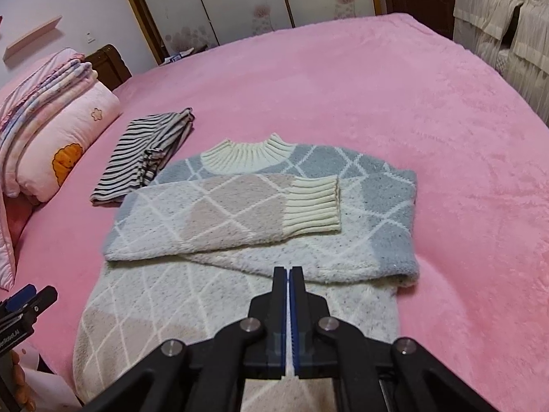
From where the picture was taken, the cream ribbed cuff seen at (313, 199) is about 30.7 centimeters away.
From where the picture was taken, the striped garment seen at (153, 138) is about 52.3 centimeters away.
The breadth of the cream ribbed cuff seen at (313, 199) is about 6.5 centimeters.
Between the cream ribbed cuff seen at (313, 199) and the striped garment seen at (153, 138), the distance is 43.9 centimeters.
